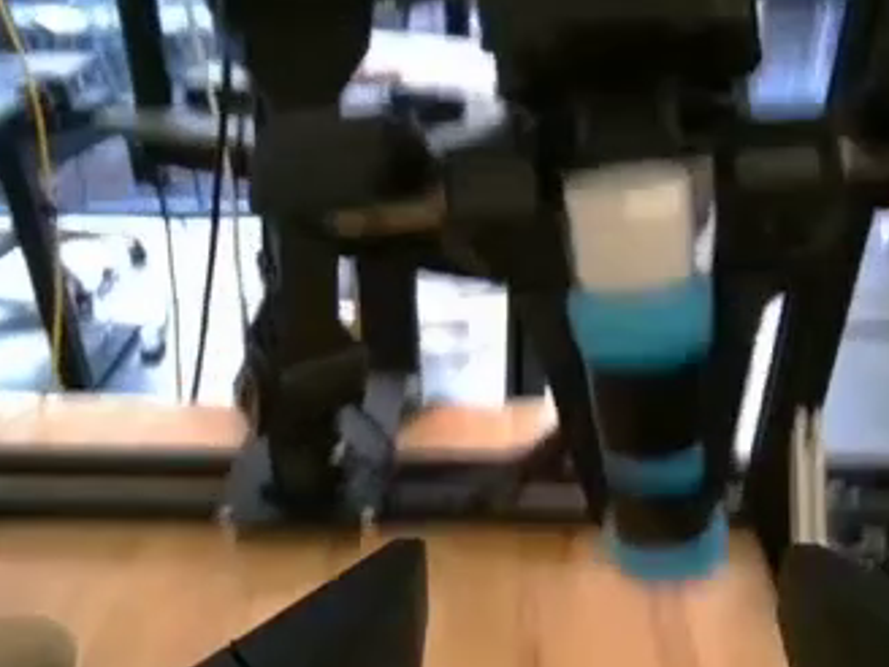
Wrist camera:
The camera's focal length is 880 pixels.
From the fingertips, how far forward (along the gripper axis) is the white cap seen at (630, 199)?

8.9 cm or so.

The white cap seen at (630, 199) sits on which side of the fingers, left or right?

Right, judging by the image.

